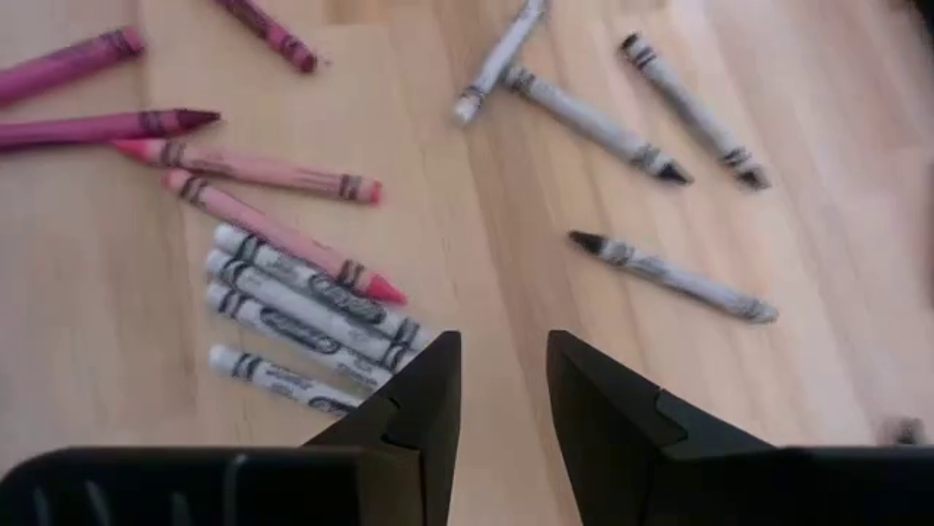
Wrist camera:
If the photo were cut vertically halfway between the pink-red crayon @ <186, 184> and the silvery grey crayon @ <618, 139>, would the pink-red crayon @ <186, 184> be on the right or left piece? left
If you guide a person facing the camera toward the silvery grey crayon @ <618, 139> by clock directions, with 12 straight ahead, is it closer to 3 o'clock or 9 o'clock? 9 o'clock
